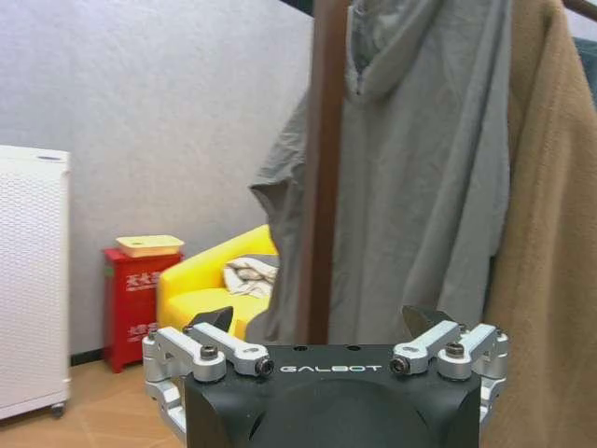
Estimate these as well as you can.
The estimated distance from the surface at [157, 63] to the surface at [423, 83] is 165 cm.
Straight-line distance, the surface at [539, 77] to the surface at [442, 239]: 17 cm.
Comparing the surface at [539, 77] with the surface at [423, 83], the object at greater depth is the surface at [423, 83].
